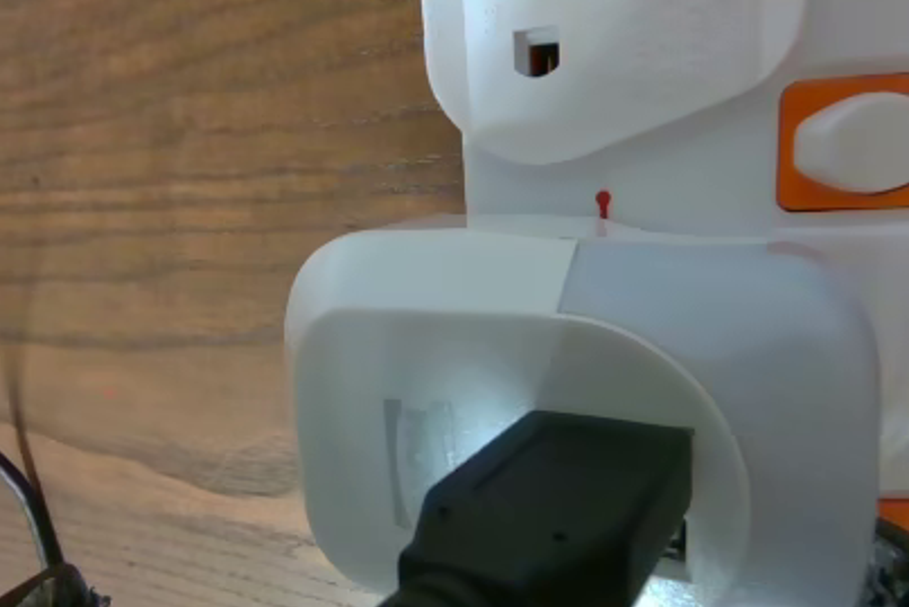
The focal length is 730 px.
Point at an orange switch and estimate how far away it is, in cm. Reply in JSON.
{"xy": [876, 138], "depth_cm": 8.5}
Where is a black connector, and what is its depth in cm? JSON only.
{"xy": [544, 522], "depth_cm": 5.1}
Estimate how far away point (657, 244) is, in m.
0.076
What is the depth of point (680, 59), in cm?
8.9
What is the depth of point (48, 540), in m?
0.220
